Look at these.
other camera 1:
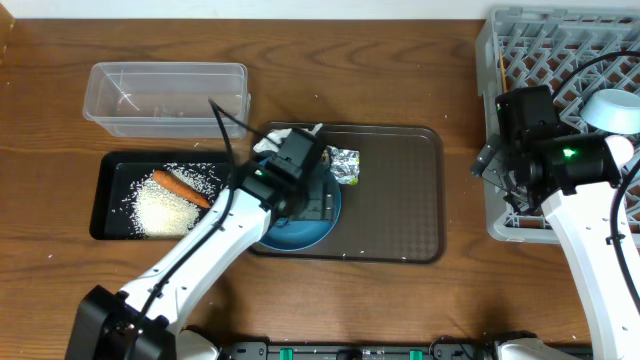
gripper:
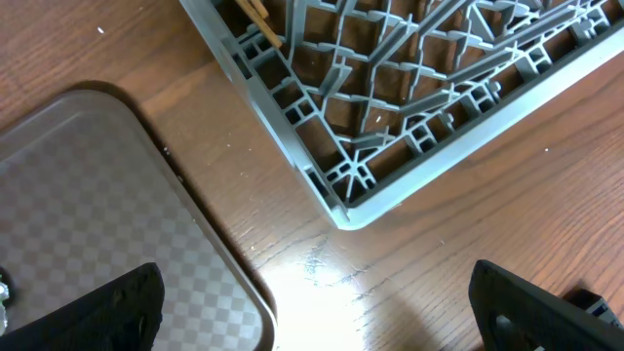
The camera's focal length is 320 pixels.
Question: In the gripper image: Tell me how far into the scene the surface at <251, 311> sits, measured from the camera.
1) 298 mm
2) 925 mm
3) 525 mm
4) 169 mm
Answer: 1)

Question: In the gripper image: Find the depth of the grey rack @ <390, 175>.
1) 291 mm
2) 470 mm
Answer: 1)

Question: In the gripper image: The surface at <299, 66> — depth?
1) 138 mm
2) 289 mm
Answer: 2)

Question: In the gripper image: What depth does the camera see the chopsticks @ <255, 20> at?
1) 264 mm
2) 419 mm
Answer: 1)

